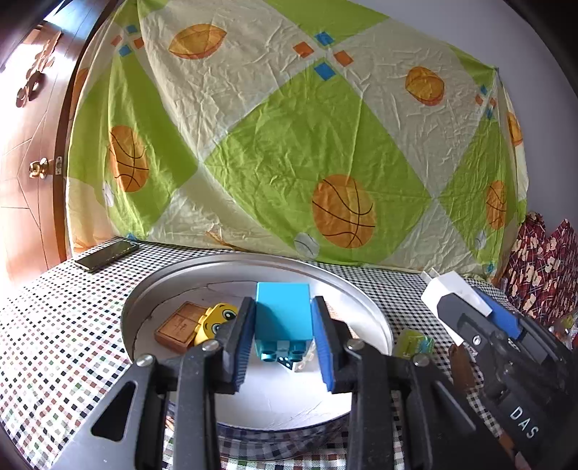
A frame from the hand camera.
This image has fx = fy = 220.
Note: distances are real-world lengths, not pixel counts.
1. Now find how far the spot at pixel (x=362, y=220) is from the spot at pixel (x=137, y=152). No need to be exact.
54 centimetres.
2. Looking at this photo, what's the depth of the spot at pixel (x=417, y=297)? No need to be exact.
40 centimetres.
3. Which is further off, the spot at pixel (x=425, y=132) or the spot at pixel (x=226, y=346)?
The spot at pixel (x=425, y=132).
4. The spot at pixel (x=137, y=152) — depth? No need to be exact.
40 centimetres.
